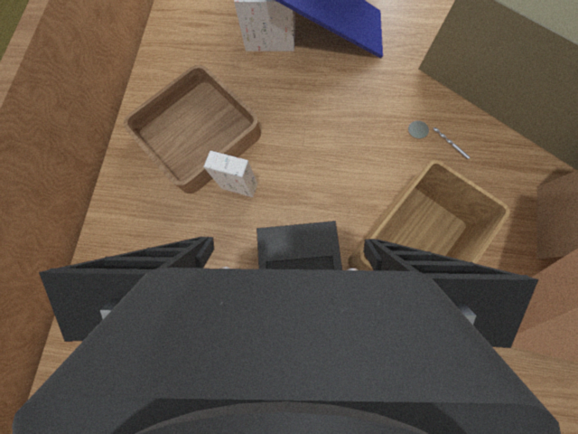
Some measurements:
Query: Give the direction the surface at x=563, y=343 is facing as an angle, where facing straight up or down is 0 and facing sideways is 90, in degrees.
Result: 63°.
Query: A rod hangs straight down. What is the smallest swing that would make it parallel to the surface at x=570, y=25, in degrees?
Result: 90°.
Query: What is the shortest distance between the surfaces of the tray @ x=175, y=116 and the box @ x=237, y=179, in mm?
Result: 9 mm.
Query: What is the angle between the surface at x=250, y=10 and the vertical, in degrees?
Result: 0°.
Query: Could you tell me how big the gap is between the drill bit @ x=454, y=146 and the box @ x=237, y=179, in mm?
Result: 224 mm.
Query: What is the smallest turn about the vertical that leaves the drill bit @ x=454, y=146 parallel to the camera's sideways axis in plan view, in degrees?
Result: 51°.
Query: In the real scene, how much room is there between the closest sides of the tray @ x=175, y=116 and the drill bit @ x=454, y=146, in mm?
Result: 212 mm.
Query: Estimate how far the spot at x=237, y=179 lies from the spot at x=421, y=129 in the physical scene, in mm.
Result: 233 mm.
